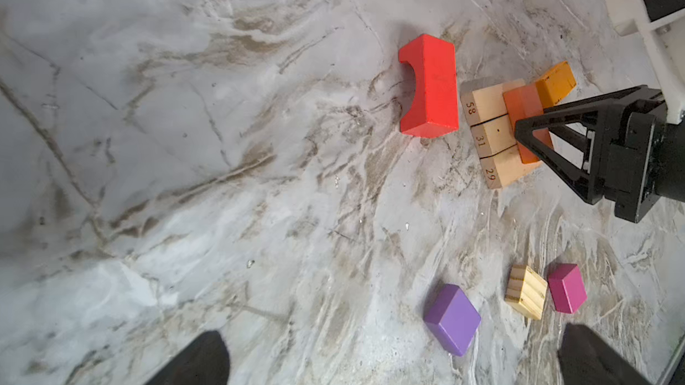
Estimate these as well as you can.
Query: Which has less clearance from the photo's top edge, the tan cube located at (526, 290) or the red-orange block located at (522, 98)?
Result: the red-orange block
Query: To tow the magenta cube located at (563, 280) closer to the centre of the photo, which side of it should the rope be tied to, left or right?
Result: left
Query: In the horizontal range covered by the purple cube located at (452, 317) and the magenta cube located at (563, 280), is the magenta cube located at (563, 280) at the right or left end?
Result: right
